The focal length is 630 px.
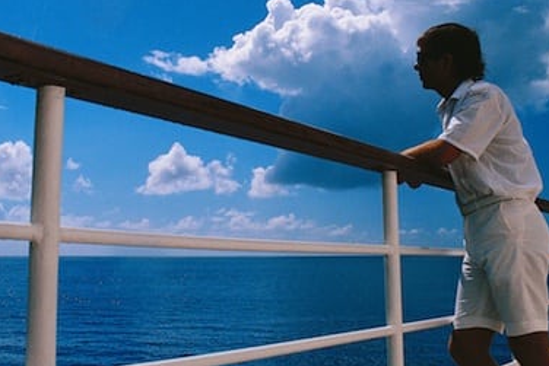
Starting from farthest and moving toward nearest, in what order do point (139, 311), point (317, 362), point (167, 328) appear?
point (139, 311) > point (167, 328) > point (317, 362)

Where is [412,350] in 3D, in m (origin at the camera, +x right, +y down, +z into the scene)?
(6.80, 8.33, 32.64)

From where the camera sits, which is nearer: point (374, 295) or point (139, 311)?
point (139, 311)

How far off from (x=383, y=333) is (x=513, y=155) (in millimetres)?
606

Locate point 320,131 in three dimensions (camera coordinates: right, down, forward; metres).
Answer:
(0.10, -0.11, 1.37)

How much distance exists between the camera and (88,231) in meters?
0.81

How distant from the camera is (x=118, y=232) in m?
0.86

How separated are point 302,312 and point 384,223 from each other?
51185 millimetres

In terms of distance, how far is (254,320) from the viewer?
47426 millimetres

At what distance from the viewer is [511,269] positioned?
5.37 ft

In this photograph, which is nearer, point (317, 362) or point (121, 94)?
point (121, 94)

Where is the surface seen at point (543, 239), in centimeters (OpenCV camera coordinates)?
(69, 14, 170)

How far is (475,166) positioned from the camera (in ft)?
5.56

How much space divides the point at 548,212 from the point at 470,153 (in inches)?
47.2

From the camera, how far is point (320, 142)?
1.38 meters

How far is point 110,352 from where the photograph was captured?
118 ft

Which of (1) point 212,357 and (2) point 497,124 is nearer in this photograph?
(1) point 212,357

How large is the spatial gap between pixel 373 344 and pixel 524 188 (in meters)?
35.8

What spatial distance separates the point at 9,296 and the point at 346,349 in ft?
161

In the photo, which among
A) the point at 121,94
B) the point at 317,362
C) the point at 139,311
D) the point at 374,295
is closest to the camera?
the point at 121,94

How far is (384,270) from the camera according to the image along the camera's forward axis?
1.61 m

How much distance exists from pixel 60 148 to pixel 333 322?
47.1 meters

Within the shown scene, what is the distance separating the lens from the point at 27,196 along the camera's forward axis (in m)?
0.82
